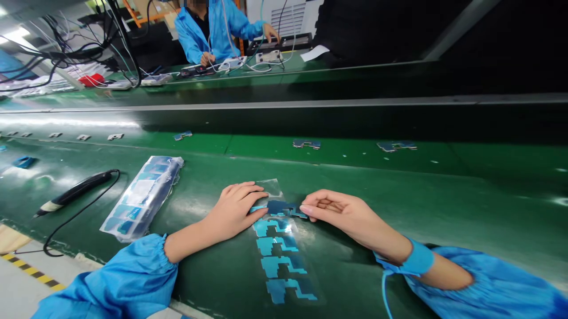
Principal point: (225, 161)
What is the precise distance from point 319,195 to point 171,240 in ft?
0.902

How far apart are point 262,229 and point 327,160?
0.875ft

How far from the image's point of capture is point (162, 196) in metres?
0.354

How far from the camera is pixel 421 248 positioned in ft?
0.596

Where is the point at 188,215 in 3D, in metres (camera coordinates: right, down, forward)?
(-0.082, 0.159, 0.315)

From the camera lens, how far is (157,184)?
1.128 feet

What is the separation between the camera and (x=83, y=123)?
0.742m

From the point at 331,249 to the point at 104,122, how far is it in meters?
1.032

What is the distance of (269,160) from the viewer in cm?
36.9

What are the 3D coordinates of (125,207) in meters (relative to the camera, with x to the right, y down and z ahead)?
(-0.227, 0.138, 0.321)

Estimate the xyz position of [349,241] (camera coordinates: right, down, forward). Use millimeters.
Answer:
(215, 182, 243)

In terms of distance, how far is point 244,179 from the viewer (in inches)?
13.63

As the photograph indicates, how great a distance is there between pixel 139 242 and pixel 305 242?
29.8 cm

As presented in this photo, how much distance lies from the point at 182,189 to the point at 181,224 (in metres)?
0.106

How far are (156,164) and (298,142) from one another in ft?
1.338

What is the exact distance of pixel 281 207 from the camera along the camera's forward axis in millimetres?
243

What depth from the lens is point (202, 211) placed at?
1.039 ft

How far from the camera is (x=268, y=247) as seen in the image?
0.254 meters
